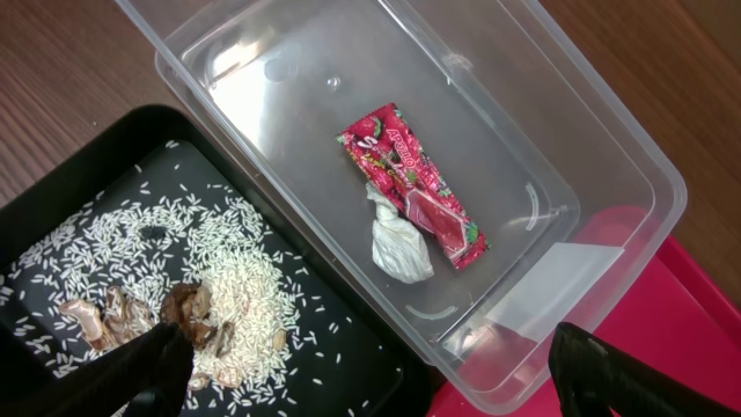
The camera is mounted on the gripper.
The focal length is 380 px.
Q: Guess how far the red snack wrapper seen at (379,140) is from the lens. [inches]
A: 11.0 in
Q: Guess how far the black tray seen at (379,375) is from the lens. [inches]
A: 10.9 in
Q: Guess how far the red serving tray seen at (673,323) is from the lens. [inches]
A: 12.8 in
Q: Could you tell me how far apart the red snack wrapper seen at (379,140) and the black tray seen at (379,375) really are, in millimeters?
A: 174 mm
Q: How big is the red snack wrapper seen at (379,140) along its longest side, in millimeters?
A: 134 mm
